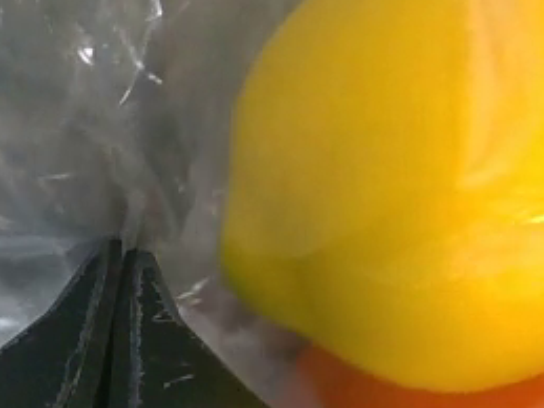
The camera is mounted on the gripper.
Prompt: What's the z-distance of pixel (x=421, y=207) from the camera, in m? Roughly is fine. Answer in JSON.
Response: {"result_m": 0.11}

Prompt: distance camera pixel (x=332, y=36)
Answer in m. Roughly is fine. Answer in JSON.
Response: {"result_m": 0.12}

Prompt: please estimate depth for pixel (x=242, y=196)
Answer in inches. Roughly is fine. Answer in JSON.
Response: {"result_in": 5}

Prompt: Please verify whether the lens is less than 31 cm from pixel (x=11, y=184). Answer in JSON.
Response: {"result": true}

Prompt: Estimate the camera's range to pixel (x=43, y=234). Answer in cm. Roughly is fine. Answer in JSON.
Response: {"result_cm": 14}

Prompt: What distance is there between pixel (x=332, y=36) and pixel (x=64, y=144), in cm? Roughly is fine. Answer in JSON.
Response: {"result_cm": 5}

